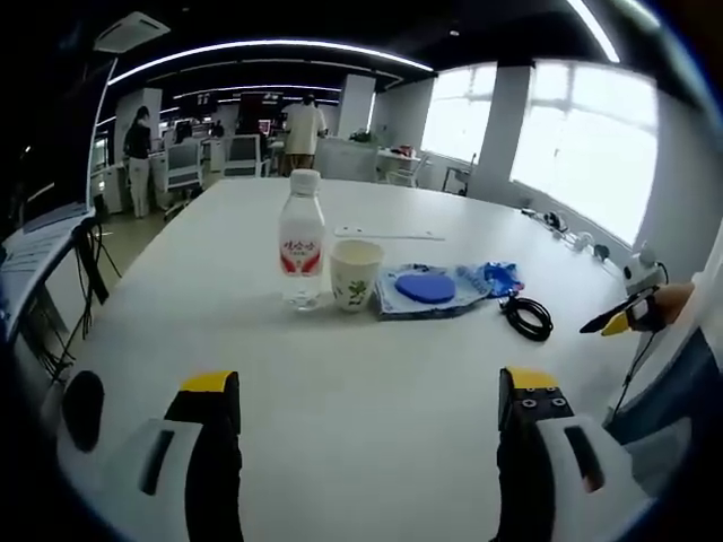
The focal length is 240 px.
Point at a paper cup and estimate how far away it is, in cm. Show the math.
Position in the image: (355, 253)
Edge pixels: (341, 309), (361, 241)
Size in the image = sqrt((361 - 341)^2 + (309 - 241)^2) = 71 px
Real size: about 9.7 cm
Distance = focal length * real size / size in the image = 240 * 9.7 / 71 = 32.8 cm
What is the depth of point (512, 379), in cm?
8.2
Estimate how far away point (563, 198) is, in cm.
180.7
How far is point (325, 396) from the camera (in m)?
0.208
